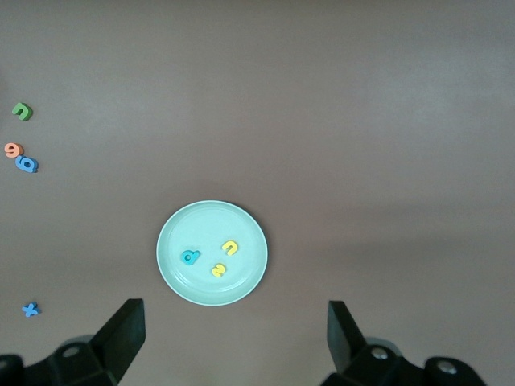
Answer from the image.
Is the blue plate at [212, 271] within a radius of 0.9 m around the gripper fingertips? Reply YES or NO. YES
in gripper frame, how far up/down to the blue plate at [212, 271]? down: 0.132 m
